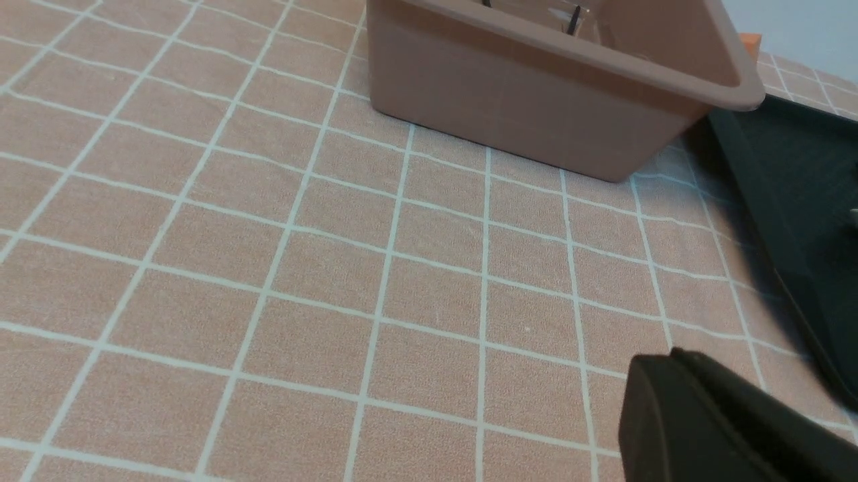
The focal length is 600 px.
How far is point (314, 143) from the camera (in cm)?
32.3
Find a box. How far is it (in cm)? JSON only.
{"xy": [523, 100], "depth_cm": 32.5}
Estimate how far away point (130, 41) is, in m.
0.336
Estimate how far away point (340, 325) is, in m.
0.251
